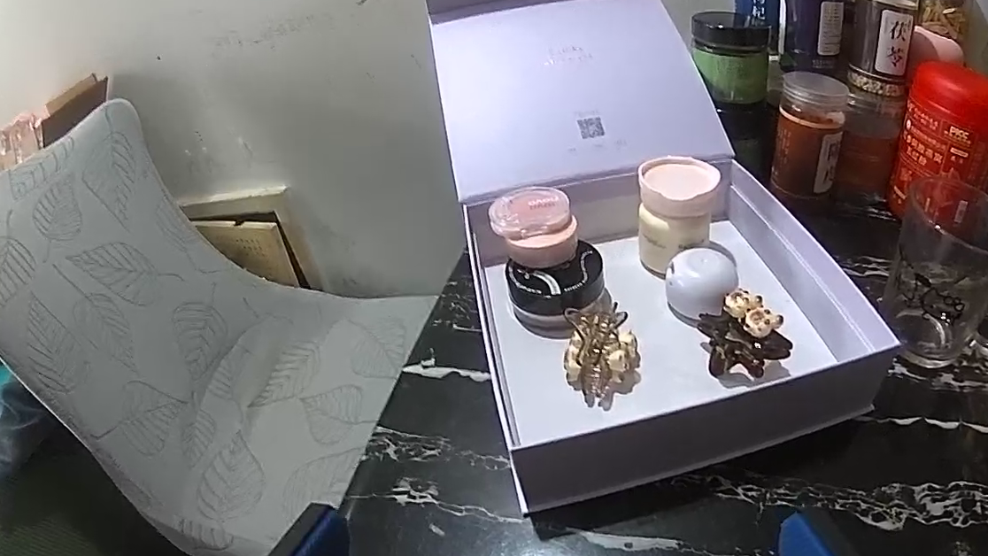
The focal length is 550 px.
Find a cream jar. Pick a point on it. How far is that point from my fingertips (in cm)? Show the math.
Where the fingertips would meet: at (567, 490), depth ~ 13.1 cm
Cream jar: at (680, 190), depth ~ 36.0 cm
Forward = object depth - fingertip depth = 36.0 - 13.1 = 22.9 cm
Right of the fingertips ~ 7.8 cm
Down from the fingertips ~ -14.4 cm
Distance = sqrt(forward**2 + right**2 + down**2) = sqrt(22.9**2 + 7.8**2 + (-14.4)**2) = 28.2 cm
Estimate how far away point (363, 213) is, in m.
0.802
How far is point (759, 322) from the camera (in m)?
0.308
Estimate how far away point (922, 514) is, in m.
0.254
